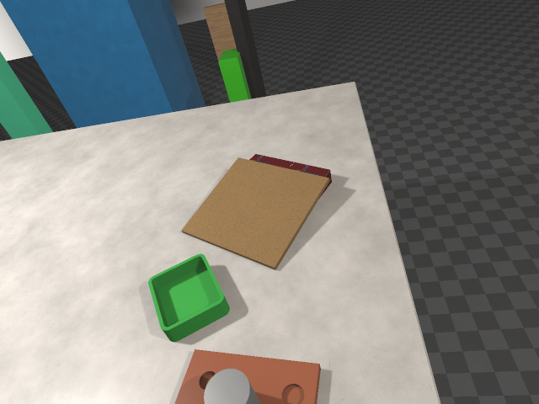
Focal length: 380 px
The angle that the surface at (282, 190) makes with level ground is 10°.
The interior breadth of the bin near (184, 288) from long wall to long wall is 0.066 metres.
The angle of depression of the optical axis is 40°.
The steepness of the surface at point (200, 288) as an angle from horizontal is 0°.
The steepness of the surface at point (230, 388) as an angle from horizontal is 0°.
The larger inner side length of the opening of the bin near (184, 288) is 0.077 metres.
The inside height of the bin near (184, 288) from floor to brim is 0.020 metres.
